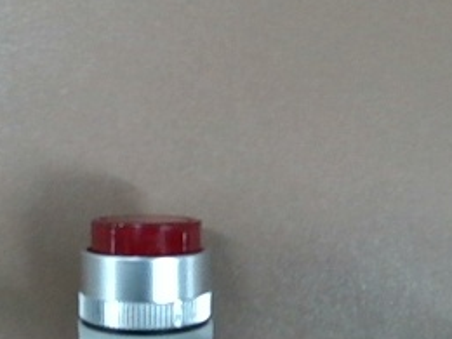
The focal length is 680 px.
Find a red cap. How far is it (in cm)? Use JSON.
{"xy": [132, 235], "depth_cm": 13.5}
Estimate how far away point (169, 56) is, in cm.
16.4
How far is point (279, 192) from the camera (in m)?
0.170
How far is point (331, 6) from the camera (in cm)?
16.9
